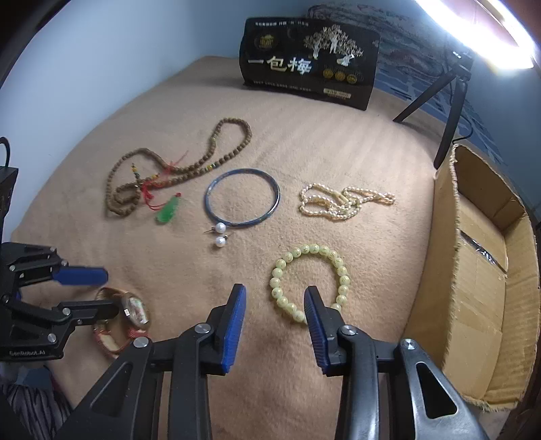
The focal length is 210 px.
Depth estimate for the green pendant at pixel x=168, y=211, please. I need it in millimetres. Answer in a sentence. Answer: The green pendant at pixel x=168, y=211 sits about 183 millimeters away.
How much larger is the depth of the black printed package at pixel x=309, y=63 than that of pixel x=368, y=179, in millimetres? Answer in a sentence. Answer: That's about 50 millimeters.
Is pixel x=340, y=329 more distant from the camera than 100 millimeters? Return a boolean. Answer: false
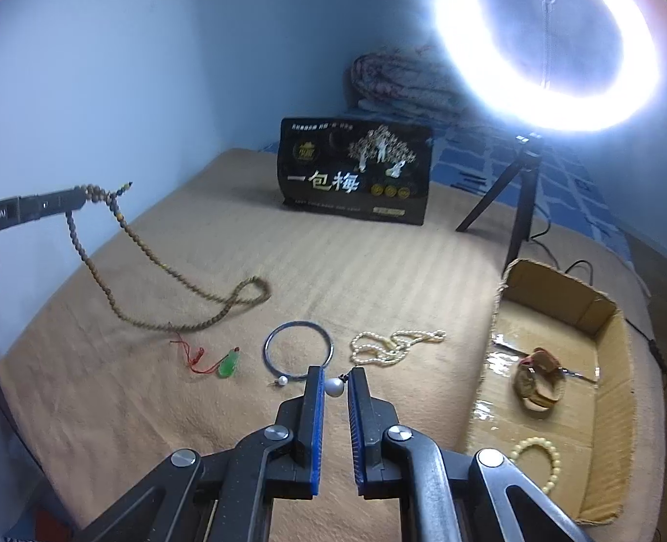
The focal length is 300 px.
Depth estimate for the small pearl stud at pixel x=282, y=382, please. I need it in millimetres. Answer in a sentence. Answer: The small pearl stud at pixel x=282, y=382 sits about 265 millimeters away.
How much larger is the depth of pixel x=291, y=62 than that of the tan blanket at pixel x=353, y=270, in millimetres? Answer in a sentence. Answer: That's about 372 millimeters.
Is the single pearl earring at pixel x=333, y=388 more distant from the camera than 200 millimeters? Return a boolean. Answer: false
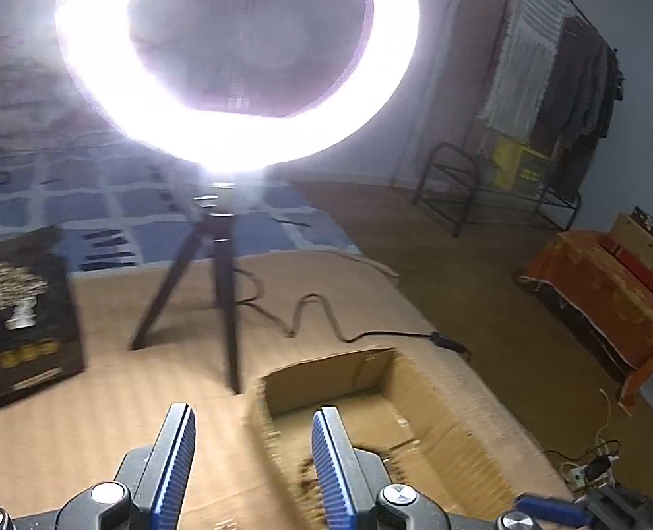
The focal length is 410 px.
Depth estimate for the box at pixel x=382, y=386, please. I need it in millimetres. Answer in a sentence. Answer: The box at pixel x=382, y=386 sits about 432 millimeters away.
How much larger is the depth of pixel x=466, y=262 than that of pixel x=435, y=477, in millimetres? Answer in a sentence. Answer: That's about 1359 millimeters.
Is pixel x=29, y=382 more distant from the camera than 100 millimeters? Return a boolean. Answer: true
